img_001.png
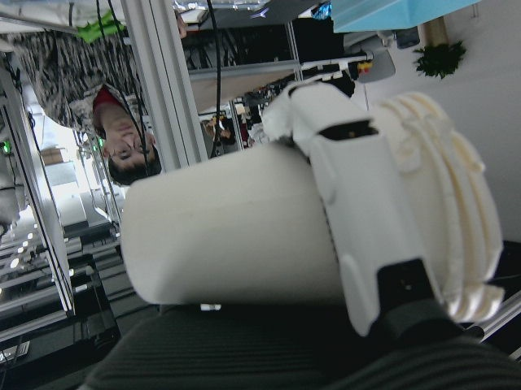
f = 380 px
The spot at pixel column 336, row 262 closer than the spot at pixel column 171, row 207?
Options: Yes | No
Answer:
Yes
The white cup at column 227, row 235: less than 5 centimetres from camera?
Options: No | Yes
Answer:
No
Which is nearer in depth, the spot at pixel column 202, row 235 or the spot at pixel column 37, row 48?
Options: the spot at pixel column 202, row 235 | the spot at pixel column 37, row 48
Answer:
the spot at pixel column 202, row 235
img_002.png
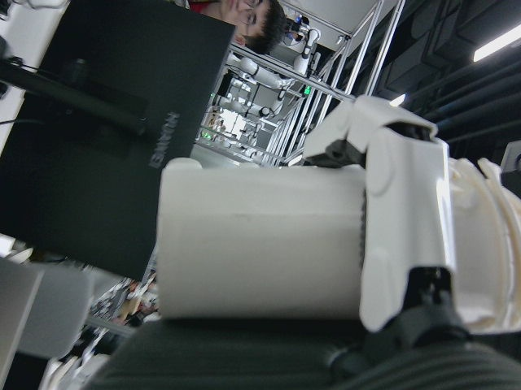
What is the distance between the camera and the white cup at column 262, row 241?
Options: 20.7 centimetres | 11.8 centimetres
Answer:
11.8 centimetres
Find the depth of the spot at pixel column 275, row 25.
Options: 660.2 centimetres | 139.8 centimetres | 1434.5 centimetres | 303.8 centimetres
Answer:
139.8 centimetres
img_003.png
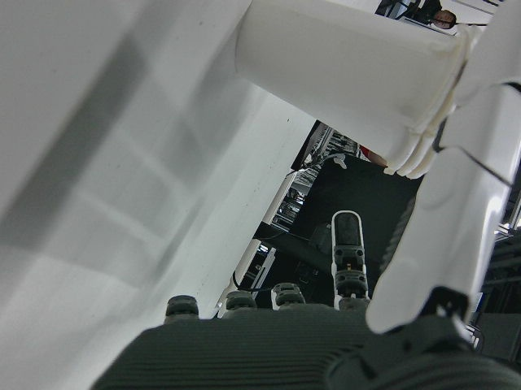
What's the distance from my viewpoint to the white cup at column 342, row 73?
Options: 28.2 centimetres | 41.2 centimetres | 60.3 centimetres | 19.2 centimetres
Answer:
19.2 centimetres
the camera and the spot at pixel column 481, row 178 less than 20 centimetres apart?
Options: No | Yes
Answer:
Yes
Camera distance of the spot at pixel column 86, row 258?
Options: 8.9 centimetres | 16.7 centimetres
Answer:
16.7 centimetres
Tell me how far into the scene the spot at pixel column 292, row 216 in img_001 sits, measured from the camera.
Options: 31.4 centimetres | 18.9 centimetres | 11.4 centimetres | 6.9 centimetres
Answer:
11.4 centimetres
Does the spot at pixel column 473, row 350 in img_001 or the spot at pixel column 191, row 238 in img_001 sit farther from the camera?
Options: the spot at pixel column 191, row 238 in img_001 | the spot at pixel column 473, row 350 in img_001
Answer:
the spot at pixel column 191, row 238 in img_001
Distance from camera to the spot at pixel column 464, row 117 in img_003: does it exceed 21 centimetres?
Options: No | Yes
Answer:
No
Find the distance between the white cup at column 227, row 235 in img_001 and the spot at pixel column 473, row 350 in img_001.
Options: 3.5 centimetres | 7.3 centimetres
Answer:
7.3 centimetres
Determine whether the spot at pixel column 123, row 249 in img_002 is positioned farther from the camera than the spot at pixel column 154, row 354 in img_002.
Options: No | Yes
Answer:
Yes
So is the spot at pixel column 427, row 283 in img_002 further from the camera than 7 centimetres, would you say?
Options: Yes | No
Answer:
Yes
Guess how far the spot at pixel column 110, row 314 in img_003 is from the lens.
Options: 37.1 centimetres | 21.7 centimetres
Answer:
21.7 centimetres
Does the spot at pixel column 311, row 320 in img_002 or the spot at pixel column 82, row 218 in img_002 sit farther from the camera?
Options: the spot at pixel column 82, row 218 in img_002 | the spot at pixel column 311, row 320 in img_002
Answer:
the spot at pixel column 82, row 218 in img_002
